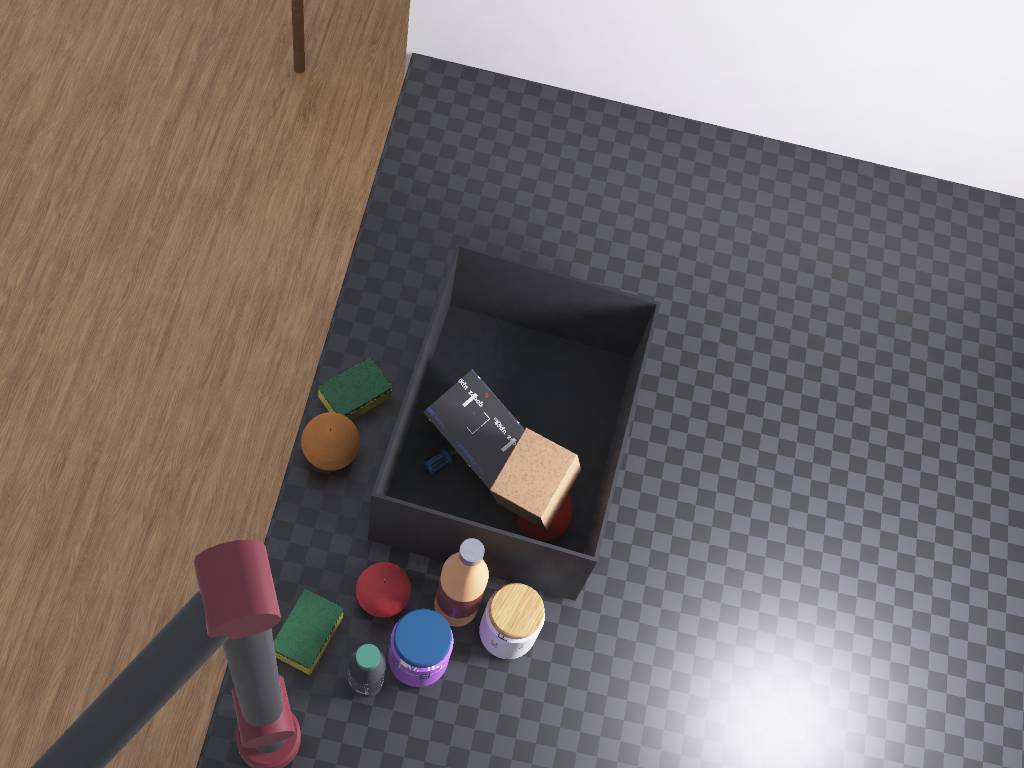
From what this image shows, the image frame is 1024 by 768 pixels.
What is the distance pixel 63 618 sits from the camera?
264.0cm

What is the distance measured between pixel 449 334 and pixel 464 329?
0.025 m

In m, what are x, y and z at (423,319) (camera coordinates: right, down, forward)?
(-0.134, -0.098, 1.991)

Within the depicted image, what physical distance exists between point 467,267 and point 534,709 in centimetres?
62.6

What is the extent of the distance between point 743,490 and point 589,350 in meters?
0.311

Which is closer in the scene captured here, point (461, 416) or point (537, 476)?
point (537, 476)

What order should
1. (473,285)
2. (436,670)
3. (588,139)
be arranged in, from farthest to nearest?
1. (588,139)
2. (473,285)
3. (436,670)

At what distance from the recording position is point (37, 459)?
2779mm

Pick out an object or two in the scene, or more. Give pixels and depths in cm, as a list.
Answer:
- box (536, 478): 171.3 cm

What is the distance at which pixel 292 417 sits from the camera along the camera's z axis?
2.893 metres

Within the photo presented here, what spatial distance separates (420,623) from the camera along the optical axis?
65.91 inches

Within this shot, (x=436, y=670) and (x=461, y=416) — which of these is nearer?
(x=436, y=670)

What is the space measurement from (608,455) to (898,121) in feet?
2.454

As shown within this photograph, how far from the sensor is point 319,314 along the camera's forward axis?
118.66 inches

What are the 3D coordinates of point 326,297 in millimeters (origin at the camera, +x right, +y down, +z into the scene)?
(-428, -200, 3036)

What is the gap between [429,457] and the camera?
1876 mm

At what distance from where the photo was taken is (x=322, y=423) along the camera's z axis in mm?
1817

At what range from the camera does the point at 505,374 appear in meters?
1.964
